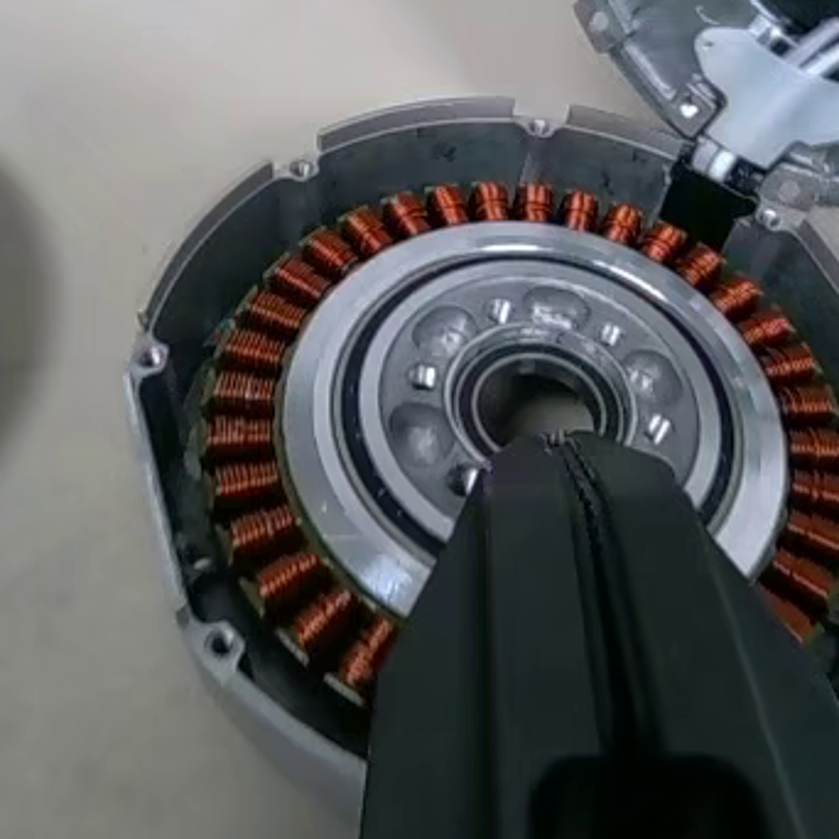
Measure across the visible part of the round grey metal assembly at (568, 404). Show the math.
Real size ~ 5.9 cm
Edge pixels: (284, 437), (764, 382)
Size in pixels = sqrt((764 - 284)**2 + (437 - 382)**2) = 483 px
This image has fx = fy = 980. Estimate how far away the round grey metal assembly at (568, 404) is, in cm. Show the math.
Depth = focal length * real size / size in pixels = 980 * 5.9 / 483 = 12.0 cm
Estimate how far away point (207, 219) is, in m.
0.119
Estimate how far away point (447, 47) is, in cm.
18.3
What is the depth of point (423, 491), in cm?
10.5
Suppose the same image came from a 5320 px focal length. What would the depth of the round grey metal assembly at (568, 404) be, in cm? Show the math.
Depth = focal length * real size / size in pixels = 5320 * 5.9 / 483 = 65.0 cm
